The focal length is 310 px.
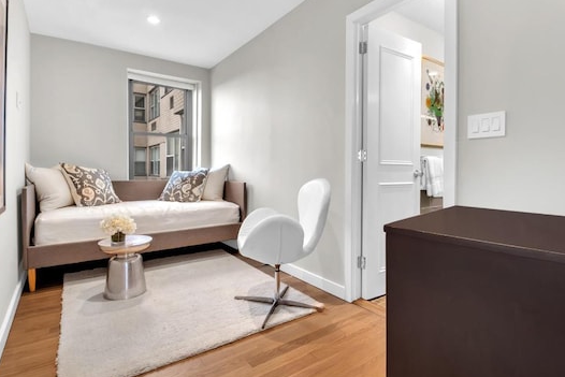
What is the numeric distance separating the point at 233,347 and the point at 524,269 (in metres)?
1.53

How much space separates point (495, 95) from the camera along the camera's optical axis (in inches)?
56.9

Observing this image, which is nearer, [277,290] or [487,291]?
[487,291]

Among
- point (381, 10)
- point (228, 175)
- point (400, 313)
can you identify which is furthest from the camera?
point (228, 175)

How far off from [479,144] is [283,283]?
1.84 meters

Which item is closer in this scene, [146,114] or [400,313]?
[400,313]

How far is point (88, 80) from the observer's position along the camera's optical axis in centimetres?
355

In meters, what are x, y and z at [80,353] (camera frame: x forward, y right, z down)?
(1.65, -1.05, 0.85)

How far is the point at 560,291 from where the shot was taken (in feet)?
1.88

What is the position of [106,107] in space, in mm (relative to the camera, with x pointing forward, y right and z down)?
(3702, -2120, -976)

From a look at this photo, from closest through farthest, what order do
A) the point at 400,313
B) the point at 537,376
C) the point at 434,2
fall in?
the point at 537,376 < the point at 400,313 < the point at 434,2

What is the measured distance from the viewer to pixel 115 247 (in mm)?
2278

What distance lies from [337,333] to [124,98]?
3.59 m

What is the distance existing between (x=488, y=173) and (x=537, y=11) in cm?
73

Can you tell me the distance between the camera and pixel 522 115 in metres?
1.37

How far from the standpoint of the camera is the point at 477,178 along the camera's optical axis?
1.53m

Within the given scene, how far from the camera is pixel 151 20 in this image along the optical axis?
2947 mm

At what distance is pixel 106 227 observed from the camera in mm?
2304

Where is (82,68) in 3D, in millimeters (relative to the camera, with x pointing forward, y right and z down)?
(3501, -2303, -1385)

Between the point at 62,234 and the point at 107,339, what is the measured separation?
126 centimetres

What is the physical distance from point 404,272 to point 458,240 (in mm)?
159

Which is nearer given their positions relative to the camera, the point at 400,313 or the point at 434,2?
the point at 400,313

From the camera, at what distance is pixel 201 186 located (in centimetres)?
371
